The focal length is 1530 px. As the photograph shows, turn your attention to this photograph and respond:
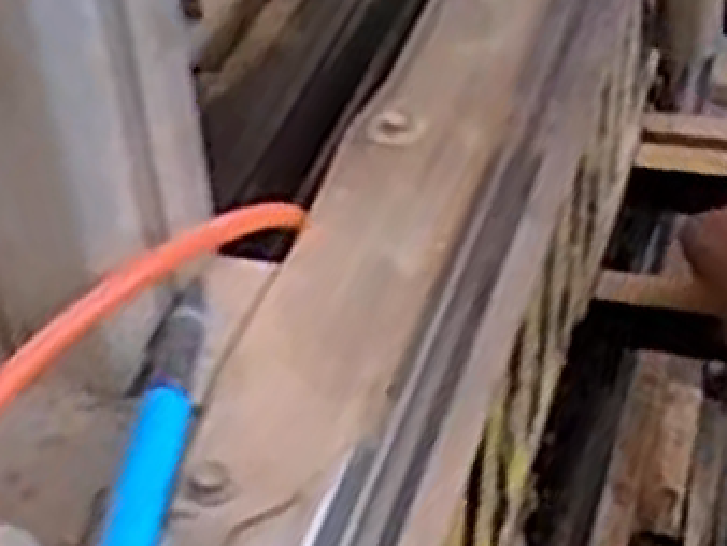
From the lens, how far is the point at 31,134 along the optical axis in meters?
0.35

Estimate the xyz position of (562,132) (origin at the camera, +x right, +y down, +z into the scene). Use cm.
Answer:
(9.4, -6.7, 72.7)

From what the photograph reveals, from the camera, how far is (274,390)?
0.40 meters

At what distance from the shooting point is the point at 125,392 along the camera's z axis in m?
0.40

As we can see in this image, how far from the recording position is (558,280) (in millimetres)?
716

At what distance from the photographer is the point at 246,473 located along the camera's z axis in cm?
36.7

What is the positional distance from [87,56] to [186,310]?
8.7 centimetres

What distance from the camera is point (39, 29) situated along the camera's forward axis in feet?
1.08

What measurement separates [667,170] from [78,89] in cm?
55.1

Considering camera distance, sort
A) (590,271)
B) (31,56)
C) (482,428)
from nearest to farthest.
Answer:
(31,56), (482,428), (590,271)

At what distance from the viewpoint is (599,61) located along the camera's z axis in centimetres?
78.9

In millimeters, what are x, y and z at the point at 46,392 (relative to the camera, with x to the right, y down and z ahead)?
(-85, 32, 409)

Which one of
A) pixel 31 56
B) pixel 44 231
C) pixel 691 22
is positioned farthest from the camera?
pixel 691 22

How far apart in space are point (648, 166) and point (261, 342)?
49.0cm

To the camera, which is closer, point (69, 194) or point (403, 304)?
point (69, 194)

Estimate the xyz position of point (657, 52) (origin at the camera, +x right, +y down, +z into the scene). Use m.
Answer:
(0.173, -0.130, 0.904)

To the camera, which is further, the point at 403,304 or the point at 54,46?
the point at 403,304

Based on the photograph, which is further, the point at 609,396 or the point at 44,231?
the point at 609,396

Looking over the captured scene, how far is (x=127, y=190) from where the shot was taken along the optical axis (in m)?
0.38

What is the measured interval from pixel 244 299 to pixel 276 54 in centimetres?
60.5

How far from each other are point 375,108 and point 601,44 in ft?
1.06

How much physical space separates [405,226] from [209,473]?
0.370 ft

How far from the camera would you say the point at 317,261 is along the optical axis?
17.22 inches
